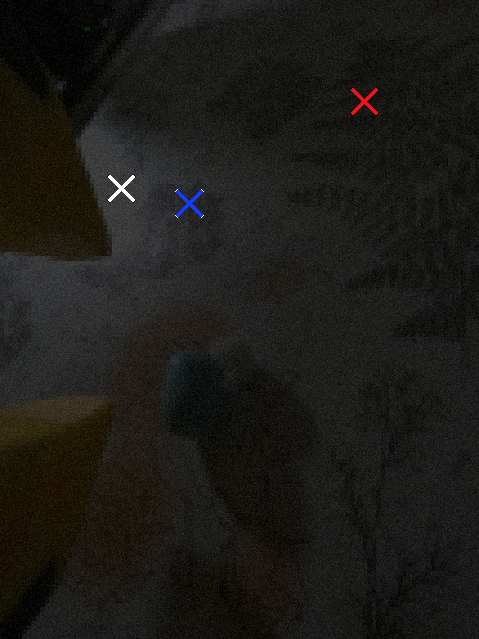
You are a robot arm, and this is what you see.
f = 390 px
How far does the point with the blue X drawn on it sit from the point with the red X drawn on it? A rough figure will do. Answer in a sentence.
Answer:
A string stretched from the point with the red X drawn on it to the point with the blue X drawn on it would measure 78 millimeters.
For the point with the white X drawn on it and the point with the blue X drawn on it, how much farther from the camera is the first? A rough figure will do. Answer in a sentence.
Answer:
With the point with the blue X drawn on it set to zero depth, the point with the white X drawn on it sits at 25 millimeters.
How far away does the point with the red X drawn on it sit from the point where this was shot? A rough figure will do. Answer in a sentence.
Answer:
The camera sees the point with the red X drawn on it at a depth of 149 millimeters.
